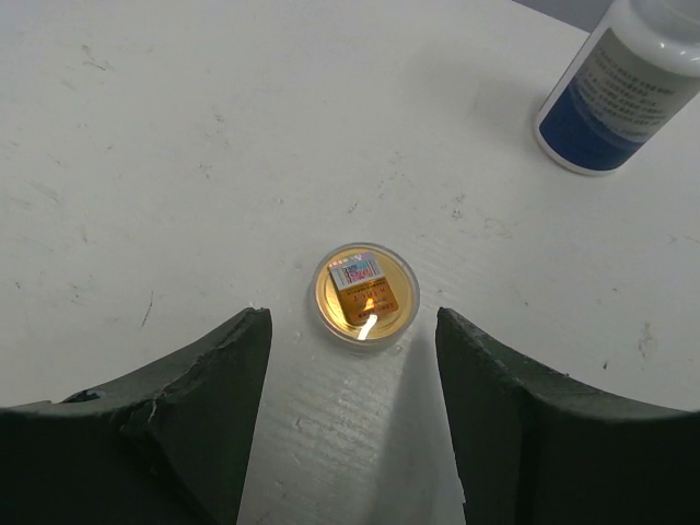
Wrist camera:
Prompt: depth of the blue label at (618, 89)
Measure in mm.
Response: 174 mm

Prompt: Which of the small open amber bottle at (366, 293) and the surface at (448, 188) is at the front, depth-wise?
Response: The small open amber bottle at (366, 293)

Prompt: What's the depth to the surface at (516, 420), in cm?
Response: 7.3 cm

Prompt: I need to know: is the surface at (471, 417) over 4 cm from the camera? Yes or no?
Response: Yes

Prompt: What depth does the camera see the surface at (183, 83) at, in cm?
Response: 20.1 cm

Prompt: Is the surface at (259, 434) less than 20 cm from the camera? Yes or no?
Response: Yes

